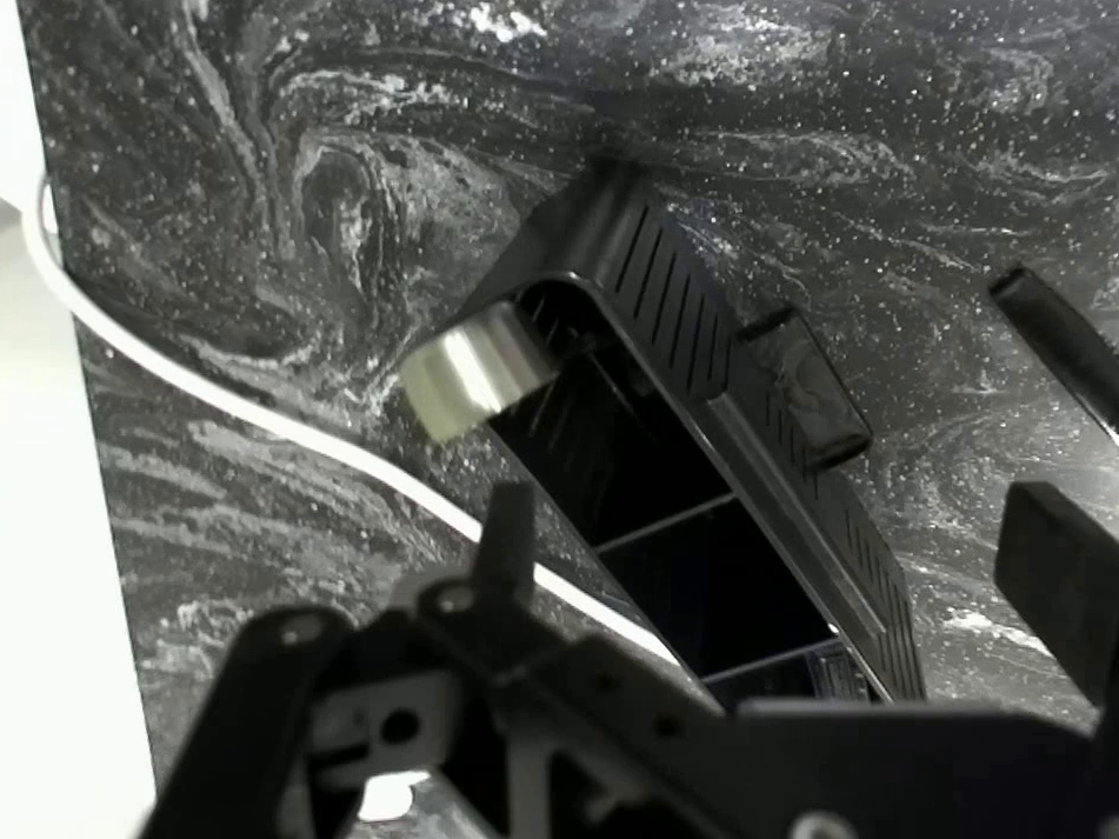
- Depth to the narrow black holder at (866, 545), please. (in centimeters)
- 37.4 centimeters
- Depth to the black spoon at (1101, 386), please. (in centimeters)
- 34.8 centimeters
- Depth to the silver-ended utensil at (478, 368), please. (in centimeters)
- 24.0 centimeters
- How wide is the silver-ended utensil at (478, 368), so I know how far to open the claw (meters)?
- 0.040 meters
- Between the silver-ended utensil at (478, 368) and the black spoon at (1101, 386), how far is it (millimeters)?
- 259 millimeters
